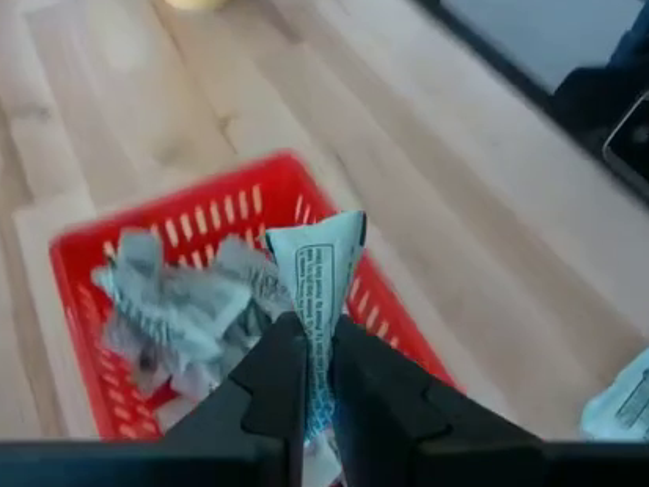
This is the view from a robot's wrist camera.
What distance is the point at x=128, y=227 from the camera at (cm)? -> 21.0
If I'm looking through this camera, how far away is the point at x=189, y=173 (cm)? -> 29.8
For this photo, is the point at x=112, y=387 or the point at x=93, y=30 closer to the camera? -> point at x=112, y=387
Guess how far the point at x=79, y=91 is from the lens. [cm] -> 33.4
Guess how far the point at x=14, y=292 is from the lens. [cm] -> 24.5
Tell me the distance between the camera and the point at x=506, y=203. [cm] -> 30.0
